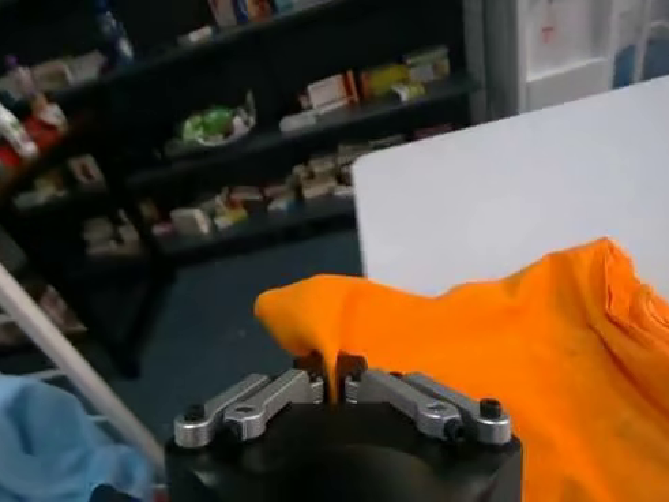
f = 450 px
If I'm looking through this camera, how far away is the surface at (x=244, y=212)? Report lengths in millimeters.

Around 1955 mm.

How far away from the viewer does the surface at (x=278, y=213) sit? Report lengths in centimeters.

It's roughly 190.3 cm from the lens.

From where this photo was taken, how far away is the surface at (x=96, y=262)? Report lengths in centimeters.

Depth: 197.5 cm.

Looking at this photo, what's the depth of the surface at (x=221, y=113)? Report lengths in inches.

The camera is 64.1 in from the surface at (x=221, y=113).

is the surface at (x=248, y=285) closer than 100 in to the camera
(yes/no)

Yes

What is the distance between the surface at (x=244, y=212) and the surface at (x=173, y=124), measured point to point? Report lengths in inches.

Close to 18.4 in.

